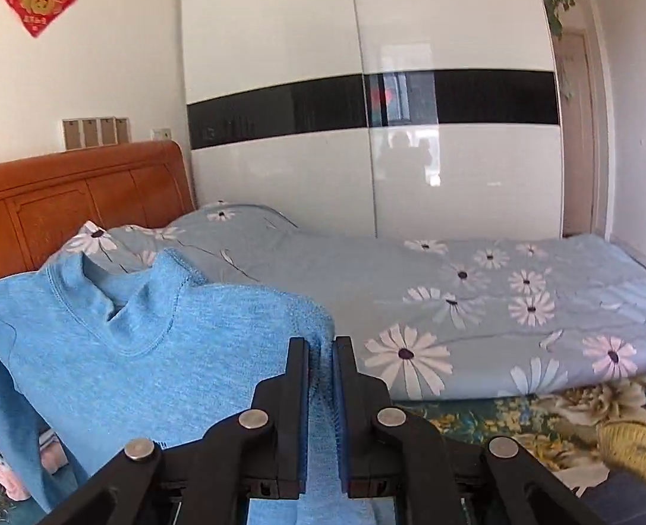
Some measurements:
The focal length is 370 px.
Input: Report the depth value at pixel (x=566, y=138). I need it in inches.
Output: 107.0
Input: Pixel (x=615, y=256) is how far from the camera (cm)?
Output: 107.6
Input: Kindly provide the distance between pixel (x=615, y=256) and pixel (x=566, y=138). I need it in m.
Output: 2.303
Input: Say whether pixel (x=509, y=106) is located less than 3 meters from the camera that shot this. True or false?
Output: true
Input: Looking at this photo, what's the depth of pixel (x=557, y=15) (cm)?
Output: 145.4
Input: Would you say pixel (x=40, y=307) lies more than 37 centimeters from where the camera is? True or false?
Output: false
